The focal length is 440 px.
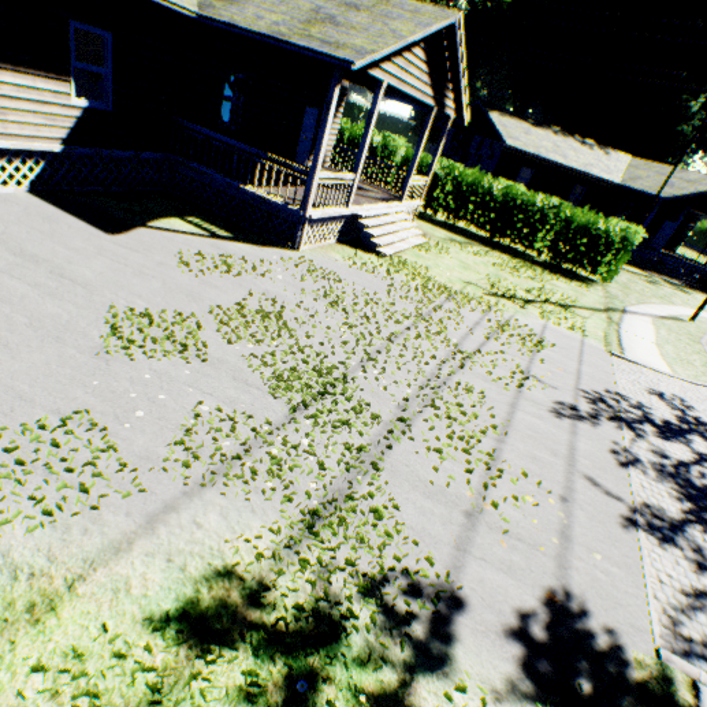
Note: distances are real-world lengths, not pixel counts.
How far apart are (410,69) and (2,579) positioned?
15196 mm

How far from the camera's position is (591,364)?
11663 mm

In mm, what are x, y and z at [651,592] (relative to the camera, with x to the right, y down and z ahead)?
(3571, 2886, 5173)

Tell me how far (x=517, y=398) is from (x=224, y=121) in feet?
71.9

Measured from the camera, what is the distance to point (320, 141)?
11.2 m

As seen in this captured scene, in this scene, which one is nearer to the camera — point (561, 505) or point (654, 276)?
point (561, 505)

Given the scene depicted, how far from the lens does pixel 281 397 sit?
630 centimetres

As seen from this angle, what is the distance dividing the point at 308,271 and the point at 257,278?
1.67m

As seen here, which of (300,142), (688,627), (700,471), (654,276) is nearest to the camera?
(688,627)

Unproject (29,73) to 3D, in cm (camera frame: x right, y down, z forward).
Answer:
(-680, -582, 940)

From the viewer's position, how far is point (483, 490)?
19.3 feet

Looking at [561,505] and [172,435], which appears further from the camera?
[561,505]

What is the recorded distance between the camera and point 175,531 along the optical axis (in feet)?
13.1

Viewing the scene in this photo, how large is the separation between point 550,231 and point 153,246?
1887 centimetres

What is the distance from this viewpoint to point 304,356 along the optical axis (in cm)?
749

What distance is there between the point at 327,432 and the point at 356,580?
2.19 m

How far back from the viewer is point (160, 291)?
26.4ft

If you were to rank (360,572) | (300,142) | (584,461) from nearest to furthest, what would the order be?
1. (360,572)
2. (584,461)
3. (300,142)

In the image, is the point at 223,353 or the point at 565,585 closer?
the point at 565,585

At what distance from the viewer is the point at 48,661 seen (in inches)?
112

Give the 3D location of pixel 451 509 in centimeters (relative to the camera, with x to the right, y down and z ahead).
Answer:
(123, 197, 539)

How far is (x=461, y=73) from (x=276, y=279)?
444 inches

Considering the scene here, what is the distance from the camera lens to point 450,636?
3.91m
